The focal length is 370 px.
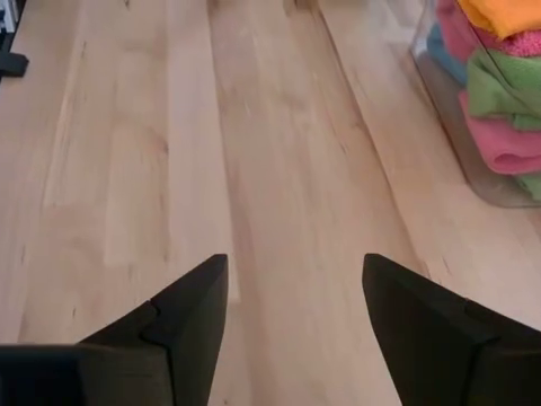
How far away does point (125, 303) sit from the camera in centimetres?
24.0

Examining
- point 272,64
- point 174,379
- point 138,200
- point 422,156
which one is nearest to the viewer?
point 174,379

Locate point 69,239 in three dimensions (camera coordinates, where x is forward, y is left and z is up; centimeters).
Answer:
(26.0, 14.5, -2.6)

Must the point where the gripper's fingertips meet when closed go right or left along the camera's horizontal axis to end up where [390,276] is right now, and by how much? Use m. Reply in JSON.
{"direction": "right", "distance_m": 0.019}

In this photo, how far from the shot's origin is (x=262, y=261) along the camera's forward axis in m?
0.267

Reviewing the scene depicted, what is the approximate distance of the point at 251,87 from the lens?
0.364 m

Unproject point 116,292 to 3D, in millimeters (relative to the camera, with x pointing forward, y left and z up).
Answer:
(244, 104, -60)

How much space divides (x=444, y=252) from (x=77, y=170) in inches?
11.81

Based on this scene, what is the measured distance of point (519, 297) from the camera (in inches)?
10.78

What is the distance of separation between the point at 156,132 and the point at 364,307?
22.4 cm

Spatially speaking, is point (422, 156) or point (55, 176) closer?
point (55, 176)

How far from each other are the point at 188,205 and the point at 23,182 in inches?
5.13

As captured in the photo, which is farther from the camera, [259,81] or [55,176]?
[259,81]

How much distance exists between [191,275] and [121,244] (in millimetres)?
196

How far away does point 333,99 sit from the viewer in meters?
0.366

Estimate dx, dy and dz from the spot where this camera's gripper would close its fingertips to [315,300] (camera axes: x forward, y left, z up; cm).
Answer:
(14.6, -2.1, -4.9)

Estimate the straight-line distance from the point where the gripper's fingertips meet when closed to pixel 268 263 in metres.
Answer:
0.160

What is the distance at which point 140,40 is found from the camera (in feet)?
1.264

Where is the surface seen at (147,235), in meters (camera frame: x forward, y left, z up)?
(0.268, 0.091, -0.024)

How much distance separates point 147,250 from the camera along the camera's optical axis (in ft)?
0.858

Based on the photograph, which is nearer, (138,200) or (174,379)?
(174,379)

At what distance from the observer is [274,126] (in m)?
0.338

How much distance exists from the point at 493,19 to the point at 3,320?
41.4cm

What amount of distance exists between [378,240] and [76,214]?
0.231 m

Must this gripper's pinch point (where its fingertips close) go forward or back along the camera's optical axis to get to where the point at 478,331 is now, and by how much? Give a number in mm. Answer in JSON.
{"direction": "back", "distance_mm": 47}

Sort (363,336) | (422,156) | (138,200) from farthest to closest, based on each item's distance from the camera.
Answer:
(422,156) > (138,200) > (363,336)

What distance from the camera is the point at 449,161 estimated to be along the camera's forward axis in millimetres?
339
